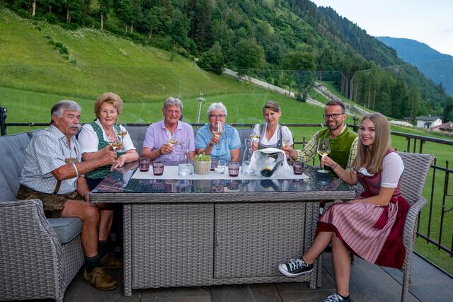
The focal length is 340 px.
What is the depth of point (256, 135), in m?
2.561
